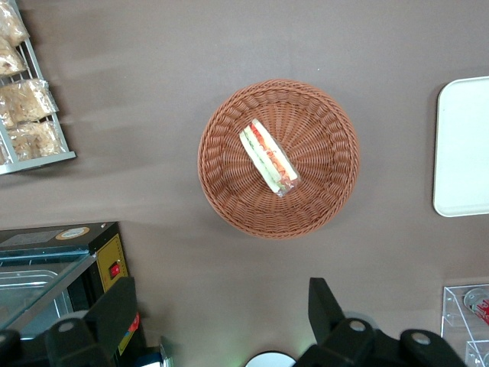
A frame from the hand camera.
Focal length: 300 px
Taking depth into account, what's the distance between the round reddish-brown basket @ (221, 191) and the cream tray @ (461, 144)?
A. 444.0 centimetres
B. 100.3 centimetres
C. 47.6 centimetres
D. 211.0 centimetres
C
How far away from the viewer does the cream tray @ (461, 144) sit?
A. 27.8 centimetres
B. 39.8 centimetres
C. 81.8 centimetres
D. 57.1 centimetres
D
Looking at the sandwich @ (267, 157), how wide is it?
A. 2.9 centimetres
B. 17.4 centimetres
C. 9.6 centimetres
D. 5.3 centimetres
D
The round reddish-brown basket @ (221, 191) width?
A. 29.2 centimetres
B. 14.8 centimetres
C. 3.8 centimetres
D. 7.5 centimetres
A
